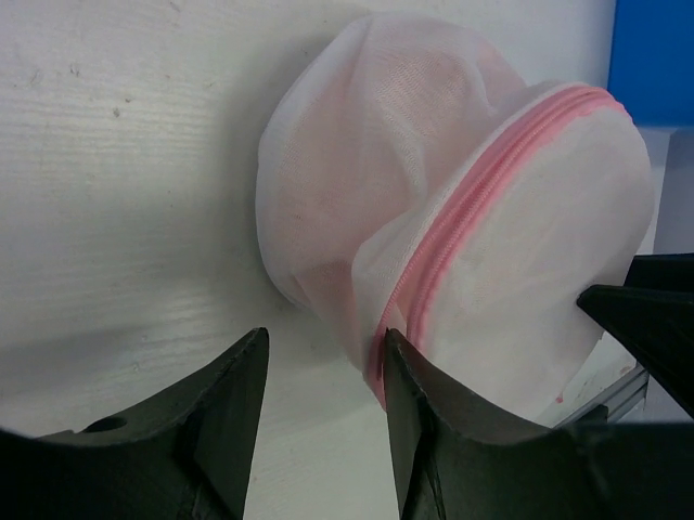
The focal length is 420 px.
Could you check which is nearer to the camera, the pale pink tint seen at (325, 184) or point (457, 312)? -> point (457, 312)
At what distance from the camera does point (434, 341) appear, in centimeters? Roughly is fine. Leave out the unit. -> 15
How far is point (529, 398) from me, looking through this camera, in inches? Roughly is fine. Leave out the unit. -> 8
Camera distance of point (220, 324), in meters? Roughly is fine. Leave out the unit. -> 0.20
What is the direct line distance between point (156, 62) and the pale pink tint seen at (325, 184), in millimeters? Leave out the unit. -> 82
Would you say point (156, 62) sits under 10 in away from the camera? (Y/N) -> Y
